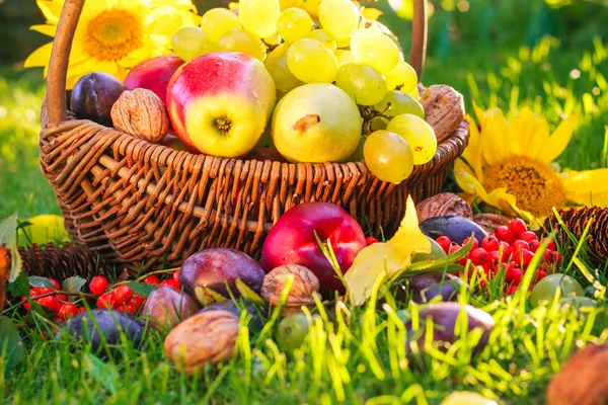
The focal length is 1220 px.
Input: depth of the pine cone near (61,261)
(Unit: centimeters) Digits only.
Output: 78.7
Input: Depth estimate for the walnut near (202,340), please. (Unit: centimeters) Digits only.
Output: 62.1
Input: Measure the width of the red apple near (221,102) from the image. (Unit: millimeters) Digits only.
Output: 68
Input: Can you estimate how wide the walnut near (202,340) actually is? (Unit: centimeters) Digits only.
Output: 2.7
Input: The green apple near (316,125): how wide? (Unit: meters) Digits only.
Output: 0.054
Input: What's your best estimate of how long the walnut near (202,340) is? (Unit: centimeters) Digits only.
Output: 4.0
